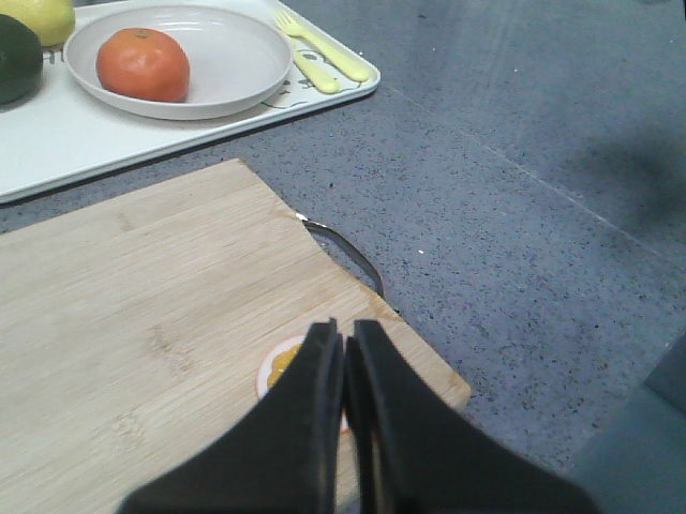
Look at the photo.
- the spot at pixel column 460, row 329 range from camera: 33 centimetres
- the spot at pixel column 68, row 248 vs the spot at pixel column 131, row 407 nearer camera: The spot at pixel column 131, row 407
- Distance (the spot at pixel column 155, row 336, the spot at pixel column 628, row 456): 26 centimetres
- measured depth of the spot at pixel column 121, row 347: 27 centimetres
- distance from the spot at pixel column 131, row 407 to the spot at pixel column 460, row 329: 19 centimetres
